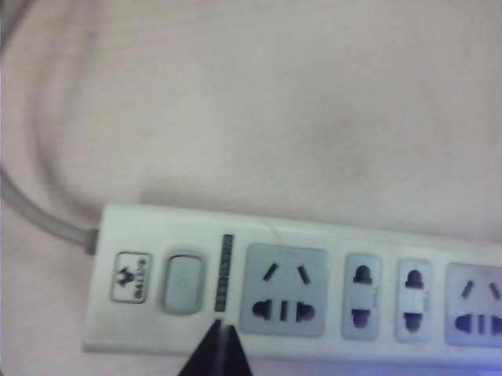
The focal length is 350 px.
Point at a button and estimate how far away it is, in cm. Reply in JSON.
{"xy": [183, 282], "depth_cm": 13.5}
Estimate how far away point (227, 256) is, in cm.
13.9
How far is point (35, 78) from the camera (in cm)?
16.9
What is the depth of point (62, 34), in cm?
17.3
